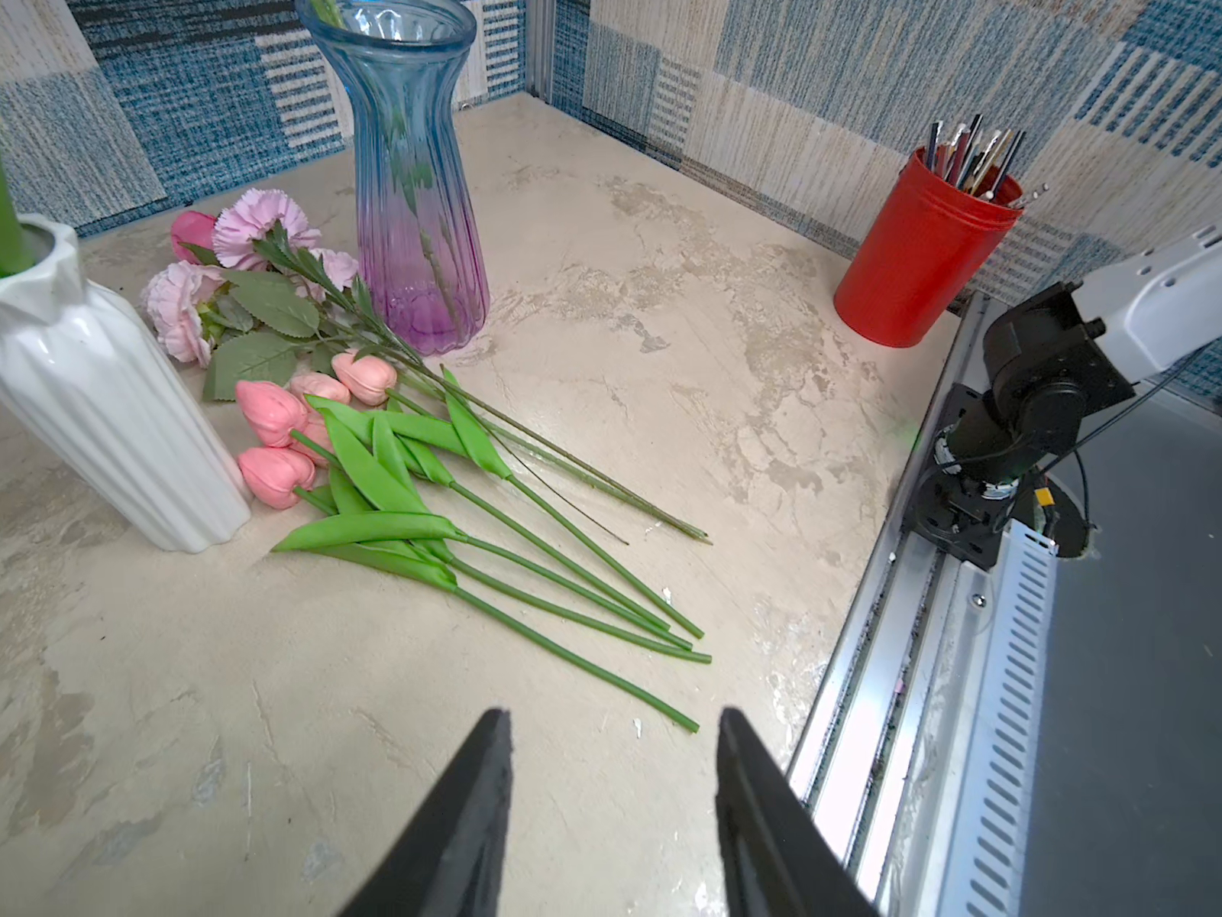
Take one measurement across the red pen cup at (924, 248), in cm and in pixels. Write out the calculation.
Real size ≈ 10.4 cm
Edges: (875, 221), (972, 276)
Size in the image = √((972 − 875)² + (276 − 221)²) = 112 px
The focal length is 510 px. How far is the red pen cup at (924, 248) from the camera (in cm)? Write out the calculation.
Depth = focal length × real size ÷ size in the image = 510 × 10.4 ÷ 112 = 47.4 cm
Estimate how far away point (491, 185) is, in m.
0.64
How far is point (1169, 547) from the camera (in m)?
0.45
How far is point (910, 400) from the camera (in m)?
0.52
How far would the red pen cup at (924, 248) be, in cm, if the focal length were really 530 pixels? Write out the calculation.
Depth = focal length × real size ÷ size in the image = 530 × 10.4 ÷ 112 = 49.2 cm
